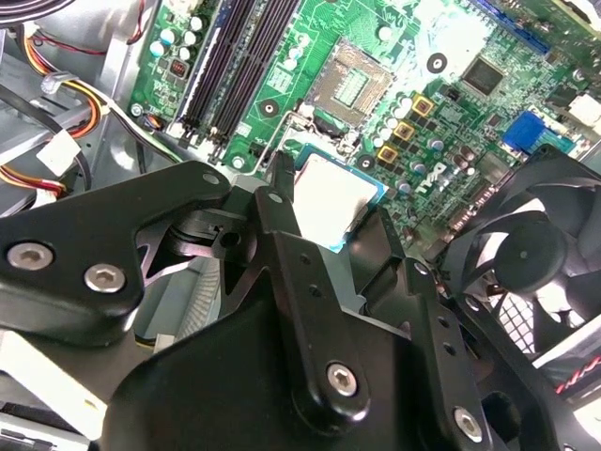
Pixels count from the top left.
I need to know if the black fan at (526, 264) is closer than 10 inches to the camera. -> yes
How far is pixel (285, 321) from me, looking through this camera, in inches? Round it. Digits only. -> 3
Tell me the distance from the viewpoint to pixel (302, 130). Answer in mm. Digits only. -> 241
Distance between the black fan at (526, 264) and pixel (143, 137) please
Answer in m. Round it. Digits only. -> 0.23
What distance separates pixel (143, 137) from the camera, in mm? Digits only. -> 242
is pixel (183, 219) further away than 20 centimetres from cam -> no
